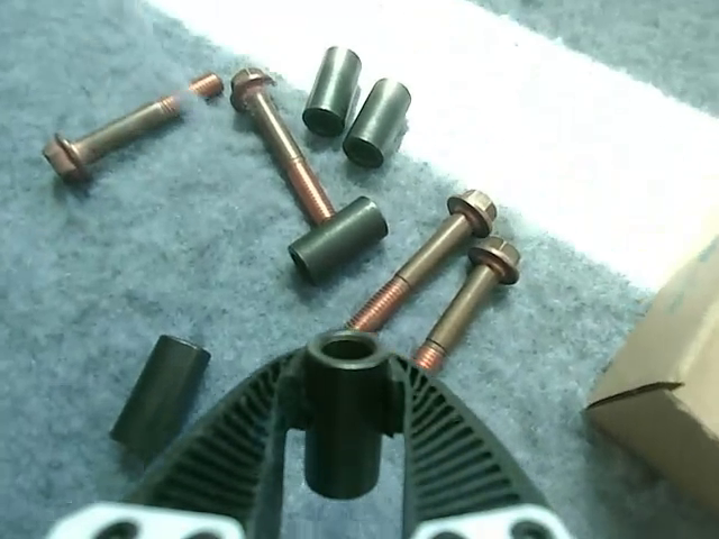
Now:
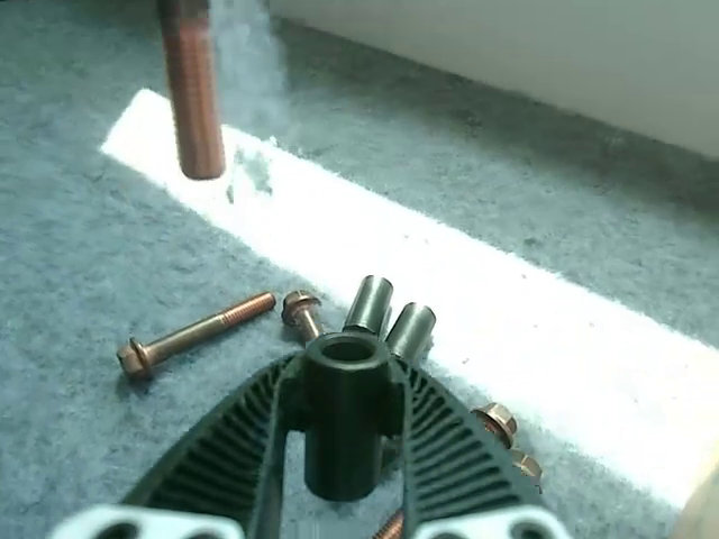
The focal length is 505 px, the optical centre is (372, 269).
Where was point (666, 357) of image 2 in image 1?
[668, 133]
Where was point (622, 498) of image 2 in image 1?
[601, 278]
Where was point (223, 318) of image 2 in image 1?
[161, 106]
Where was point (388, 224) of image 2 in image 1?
out of view
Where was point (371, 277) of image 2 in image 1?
[334, 50]
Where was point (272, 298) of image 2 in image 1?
[218, 80]
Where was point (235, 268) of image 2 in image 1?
[170, 47]
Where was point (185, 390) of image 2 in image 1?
[131, 190]
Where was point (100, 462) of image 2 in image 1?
[50, 268]
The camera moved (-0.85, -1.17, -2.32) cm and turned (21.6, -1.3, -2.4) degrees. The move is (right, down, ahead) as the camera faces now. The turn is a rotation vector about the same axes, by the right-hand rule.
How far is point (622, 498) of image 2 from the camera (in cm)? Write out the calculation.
Same point in image 1: (601, 278)
Lens distortion: small
Without the rotation = (601, 278) rotated by (-21.6, 1.3, 2.4) degrees = (631, 492)
Parallax in x = 631 − 622 = 9 px, too small to triangulate
Estimated depth ≈ 20.0 cm
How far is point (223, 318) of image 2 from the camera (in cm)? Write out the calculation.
Same point in image 1: (161, 106)
Lens distortion: small
Without the rotation = (161, 106) rotated by (-21.6, 1.3, 2.4) degrees = (187, 294)
Parallax in x = 187 − 223 = -36 px
Pixels from centre = 187 − 372 = -185 px
Depth = (focal length × move right − pixels from centre × move ahead) / parallax = (505 × (-0.85) − (-185) × (-2.32)) / (-36) = (-429.25 − 429.2) / (-36) = -858.45 / (-36) = 23.8 cm
